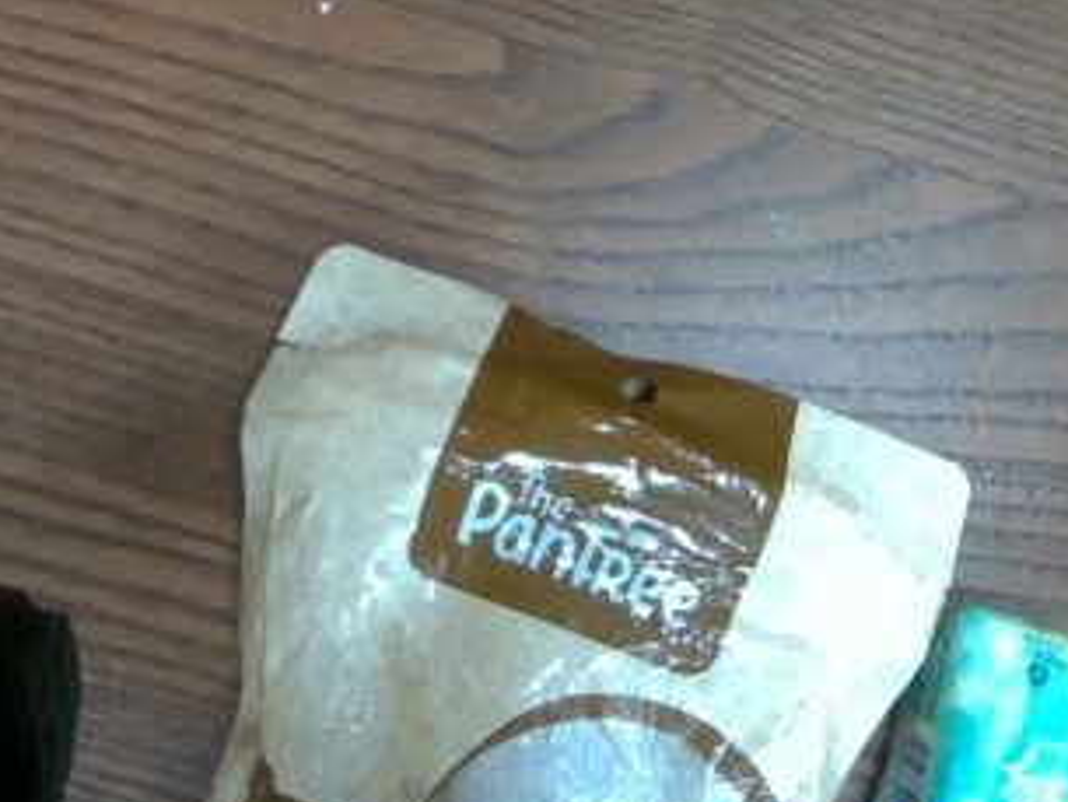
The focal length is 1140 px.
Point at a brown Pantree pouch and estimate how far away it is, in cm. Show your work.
Pixel: (597, 562)
Edges: (244, 562), (919, 663)
Size in the image = √((919 − 244)² + (663 − 562)²) = 683 px
Physical size ≈ 14.2 cm
Distance from the camera = focal length × physical size ÷ size in the image = 1140 × 14.2 ÷ 683 = 23.7 cm
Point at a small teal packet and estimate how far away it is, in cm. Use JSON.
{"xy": [1017, 800], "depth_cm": 22.9}
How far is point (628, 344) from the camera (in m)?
0.263
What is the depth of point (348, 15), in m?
0.270
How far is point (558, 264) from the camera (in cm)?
26.5
